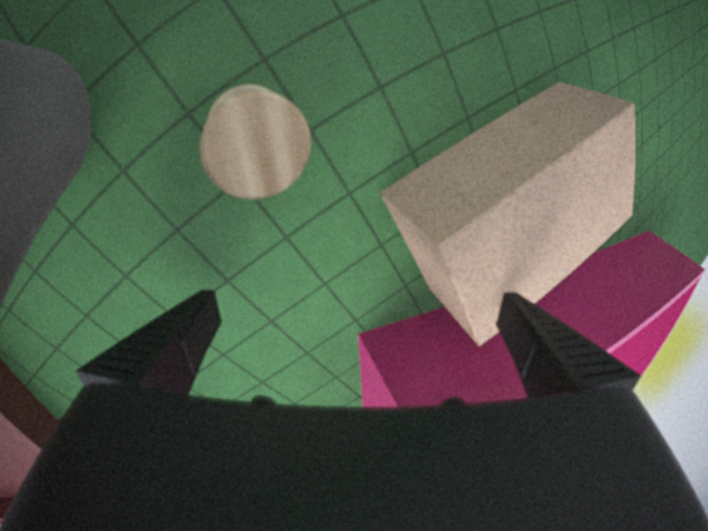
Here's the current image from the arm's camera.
How far is the point at <436, 29> away from the box located at <519, 201>?
Answer:
Estimated: 6.5 centimetres.
Let me know the depth of the point at <362, 118>.
Answer:
The point at <362, 118> sits about 10.9 centimetres away.
Estimate how far from the lens the cylinder located at <254, 142> is.
Answer:
Estimated at 7.1 centimetres.
How far back from the lens is the box located at <519, 201>?
Answer:
Its depth is about 9.6 centimetres.
What's the difference between how far the point at <689, 57> is and how far the point at <509, 83> is from the camera?
Answer:
by 2.6 centimetres
Estimate depth: the point at <296, 237>.
Answer:
That's 12.5 centimetres.
